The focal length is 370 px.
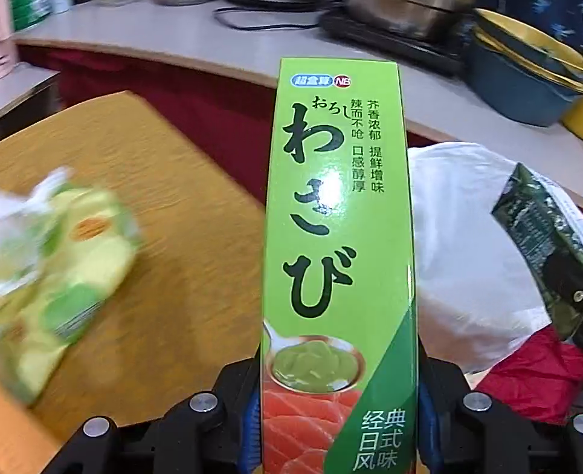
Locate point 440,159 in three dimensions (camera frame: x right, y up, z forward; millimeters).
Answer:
(176, 93, 413)

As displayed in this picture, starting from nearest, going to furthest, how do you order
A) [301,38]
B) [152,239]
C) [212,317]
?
[212,317]
[152,239]
[301,38]

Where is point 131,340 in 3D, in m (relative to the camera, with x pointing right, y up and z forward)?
(-0.117, -0.074, 0.244)

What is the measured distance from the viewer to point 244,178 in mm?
760

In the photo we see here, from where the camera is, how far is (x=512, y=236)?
0.192 metres

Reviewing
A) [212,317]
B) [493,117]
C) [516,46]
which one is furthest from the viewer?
[493,117]

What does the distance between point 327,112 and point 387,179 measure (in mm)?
26

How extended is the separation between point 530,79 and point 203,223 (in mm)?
496

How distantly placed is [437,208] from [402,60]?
0.312 m

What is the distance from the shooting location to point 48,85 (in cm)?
58.5

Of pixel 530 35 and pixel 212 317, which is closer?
pixel 212 317

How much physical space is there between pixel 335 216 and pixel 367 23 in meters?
0.630

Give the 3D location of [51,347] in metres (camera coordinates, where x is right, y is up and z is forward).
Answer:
(-0.172, -0.076, 0.215)

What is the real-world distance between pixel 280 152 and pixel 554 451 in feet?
0.331

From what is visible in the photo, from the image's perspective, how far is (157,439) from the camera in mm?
66

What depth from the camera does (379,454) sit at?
0.077 m

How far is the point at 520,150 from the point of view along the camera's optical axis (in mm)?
443

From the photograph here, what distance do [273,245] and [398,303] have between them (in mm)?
34

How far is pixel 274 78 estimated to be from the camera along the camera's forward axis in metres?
0.478

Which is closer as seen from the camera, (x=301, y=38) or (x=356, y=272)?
(x=356, y=272)

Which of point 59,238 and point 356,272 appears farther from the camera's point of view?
point 59,238

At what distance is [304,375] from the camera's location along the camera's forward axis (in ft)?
0.273

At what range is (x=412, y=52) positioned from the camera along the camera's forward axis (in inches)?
22.08
